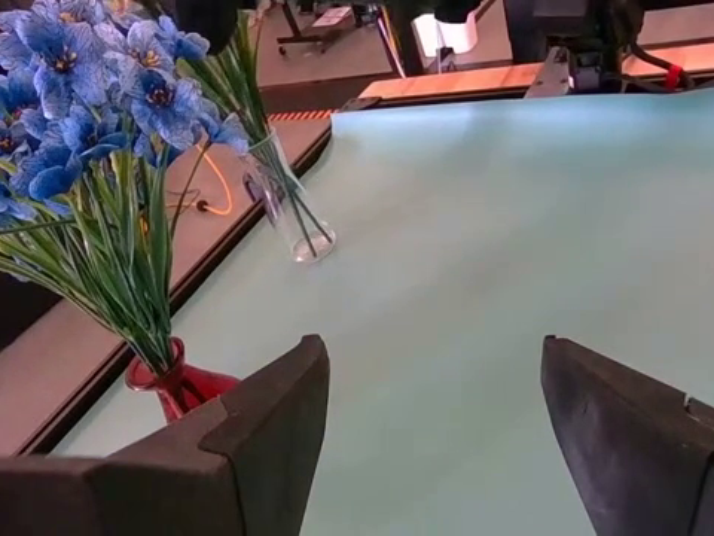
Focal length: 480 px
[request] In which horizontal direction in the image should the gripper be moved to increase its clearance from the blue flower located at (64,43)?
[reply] right
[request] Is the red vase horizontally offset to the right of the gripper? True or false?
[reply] false
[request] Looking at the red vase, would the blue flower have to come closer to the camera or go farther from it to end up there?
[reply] farther
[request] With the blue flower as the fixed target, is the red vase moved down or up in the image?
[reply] up
